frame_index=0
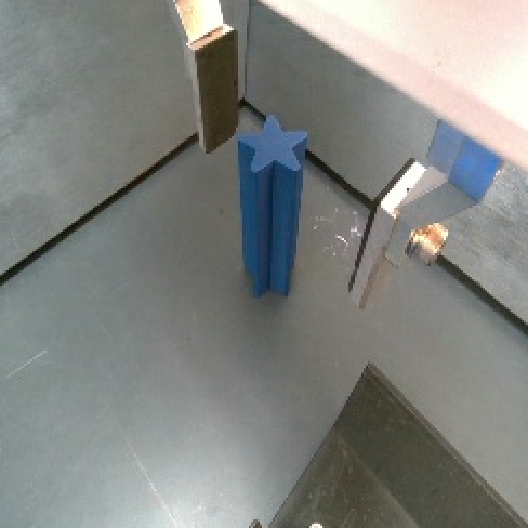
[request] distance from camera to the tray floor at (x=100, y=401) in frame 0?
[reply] 9.2 in.
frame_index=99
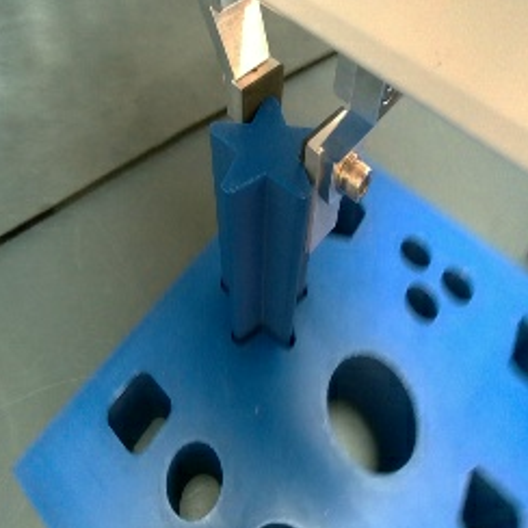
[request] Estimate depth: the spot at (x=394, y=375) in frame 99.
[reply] I'd estimate 6.6 in.
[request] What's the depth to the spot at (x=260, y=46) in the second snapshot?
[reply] Estimated at 5.1 in.
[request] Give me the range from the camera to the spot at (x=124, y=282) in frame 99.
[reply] Depth: 9.3 in.
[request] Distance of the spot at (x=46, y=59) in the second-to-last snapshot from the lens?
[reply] About 11.2 in.
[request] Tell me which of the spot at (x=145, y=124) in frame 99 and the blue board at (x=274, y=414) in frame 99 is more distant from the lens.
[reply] The spot at (x=145, y=124) in frame 99 lies farther out.
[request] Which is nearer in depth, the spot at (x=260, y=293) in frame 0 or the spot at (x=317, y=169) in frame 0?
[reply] I'd say the spot at (x=260, y=293) in frame 0.
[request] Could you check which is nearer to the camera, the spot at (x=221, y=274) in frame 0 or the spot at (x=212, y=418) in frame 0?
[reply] The spot at (x=212, y=418) in frame 0 is in front.
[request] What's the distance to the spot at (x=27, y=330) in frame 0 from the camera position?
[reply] I'd estimate 10.2 in.
